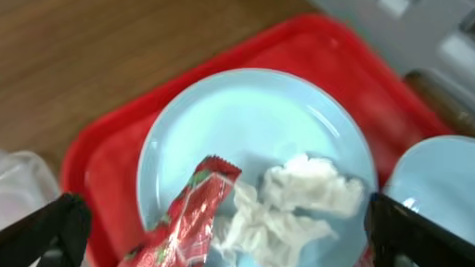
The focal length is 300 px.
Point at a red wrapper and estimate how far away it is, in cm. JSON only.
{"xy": [181, 217], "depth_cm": 19.4}
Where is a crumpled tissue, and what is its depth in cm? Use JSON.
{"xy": [297, 198], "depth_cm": 24.0}
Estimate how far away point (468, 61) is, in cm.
23.4
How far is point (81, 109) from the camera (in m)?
0.28
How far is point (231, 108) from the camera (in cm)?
27.5
